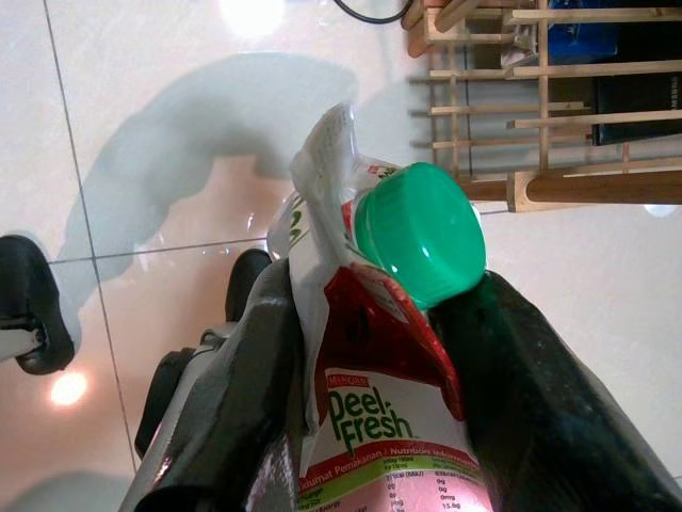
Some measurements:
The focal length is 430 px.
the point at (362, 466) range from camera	84 mm
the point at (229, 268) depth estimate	635 mm
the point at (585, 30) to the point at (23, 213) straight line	732 mm
